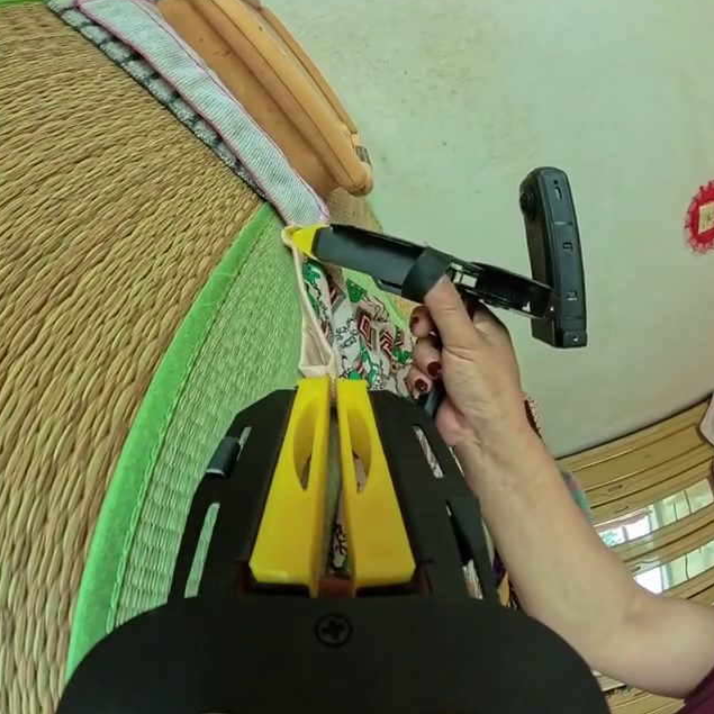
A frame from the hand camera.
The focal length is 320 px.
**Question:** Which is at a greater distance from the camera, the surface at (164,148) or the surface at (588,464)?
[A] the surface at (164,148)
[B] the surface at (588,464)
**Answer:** [B]

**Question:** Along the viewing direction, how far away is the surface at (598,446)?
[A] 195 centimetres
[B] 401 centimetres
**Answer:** [A]

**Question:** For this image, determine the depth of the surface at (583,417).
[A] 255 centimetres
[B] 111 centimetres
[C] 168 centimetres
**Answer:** [C]

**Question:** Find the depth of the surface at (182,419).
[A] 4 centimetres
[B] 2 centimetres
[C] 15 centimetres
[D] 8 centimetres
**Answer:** [C]

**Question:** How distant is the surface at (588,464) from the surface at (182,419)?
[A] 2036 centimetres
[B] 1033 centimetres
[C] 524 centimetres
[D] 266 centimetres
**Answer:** [D]

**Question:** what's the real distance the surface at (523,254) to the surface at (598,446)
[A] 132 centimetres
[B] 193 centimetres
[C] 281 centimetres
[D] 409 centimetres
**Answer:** [B]

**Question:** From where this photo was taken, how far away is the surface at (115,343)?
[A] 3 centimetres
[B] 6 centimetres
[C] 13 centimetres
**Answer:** [C]

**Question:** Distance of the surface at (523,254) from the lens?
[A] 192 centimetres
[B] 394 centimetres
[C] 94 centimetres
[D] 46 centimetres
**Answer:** [C]

